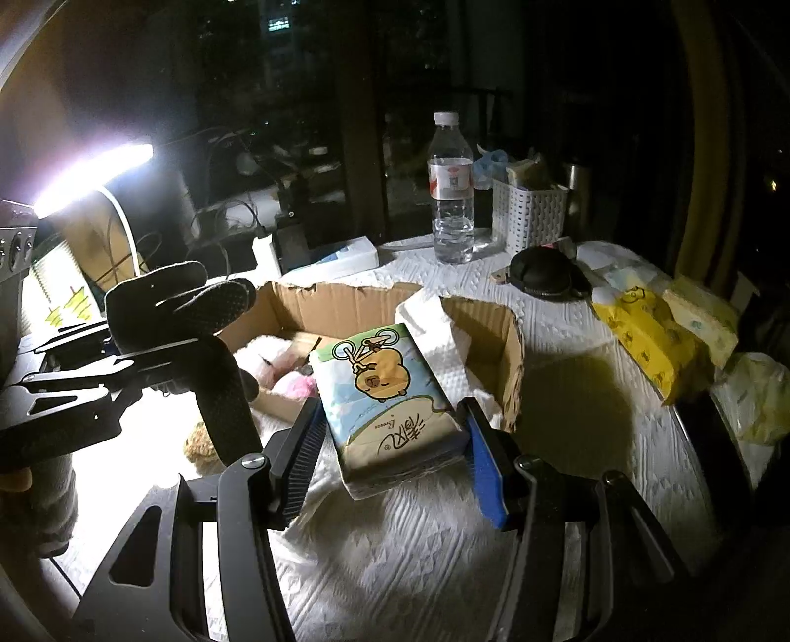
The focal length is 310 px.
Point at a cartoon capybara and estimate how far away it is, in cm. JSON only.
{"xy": [382, 378], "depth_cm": 11.3}
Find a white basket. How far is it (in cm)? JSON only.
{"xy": [525, 217], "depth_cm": 39.3}
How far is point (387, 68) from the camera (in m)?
0.366
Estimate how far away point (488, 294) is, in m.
0.377
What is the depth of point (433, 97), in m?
0.404
